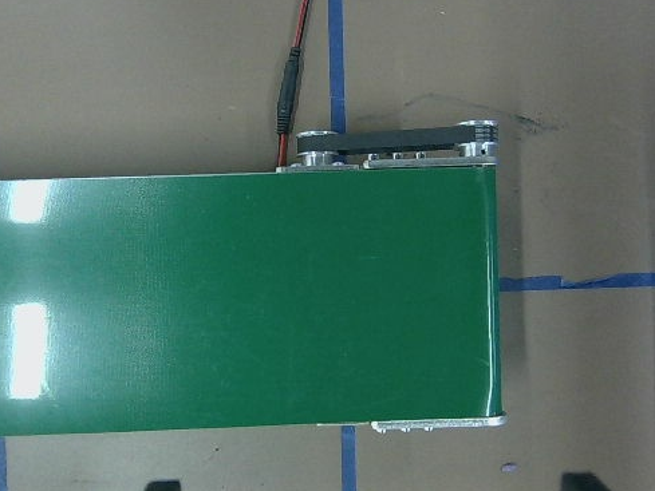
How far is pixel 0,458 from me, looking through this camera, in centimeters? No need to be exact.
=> Somewhere near 43 centimeters.
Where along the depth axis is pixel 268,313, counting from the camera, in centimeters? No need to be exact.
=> 37 centimeters or so.
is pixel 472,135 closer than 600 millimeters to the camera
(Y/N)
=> Y
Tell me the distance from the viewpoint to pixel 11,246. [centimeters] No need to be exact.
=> The depth is 36 centimeters.
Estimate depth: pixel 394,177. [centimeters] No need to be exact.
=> Estimated at 37 centimeters.
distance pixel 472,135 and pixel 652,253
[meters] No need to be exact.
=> Estimated: 0.18 meters.
